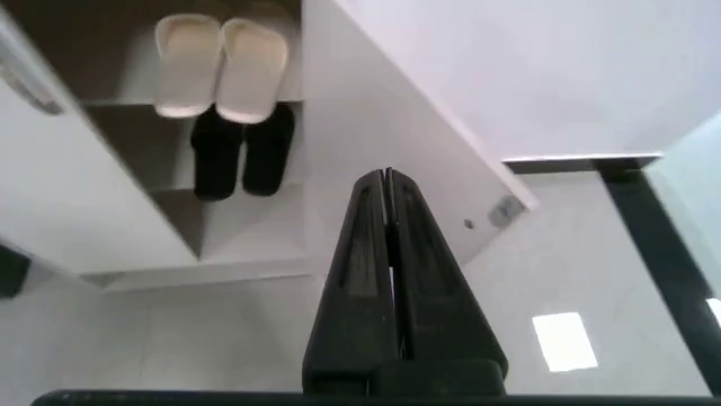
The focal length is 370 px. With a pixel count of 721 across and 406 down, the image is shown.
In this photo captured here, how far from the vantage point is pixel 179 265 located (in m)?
0.90

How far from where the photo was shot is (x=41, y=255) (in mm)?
737

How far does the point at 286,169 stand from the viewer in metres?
0.74

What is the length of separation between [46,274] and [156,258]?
331mm

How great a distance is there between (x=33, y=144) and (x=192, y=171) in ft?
0.93

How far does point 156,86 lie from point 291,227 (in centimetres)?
49.1

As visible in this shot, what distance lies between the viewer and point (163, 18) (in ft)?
1.75

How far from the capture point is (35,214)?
23.95 inches

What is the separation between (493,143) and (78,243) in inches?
37.38

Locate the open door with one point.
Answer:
(383, 124)

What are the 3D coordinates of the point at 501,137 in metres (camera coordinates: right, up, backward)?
(0.356, 0.162, -0.914)

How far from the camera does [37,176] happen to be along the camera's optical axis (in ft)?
1.72

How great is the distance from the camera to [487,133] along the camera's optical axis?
0.89 meters

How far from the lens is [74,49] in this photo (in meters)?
0.53

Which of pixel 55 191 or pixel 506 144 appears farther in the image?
pixel 506 144

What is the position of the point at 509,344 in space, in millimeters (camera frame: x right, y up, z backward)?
(385, -363, -935)
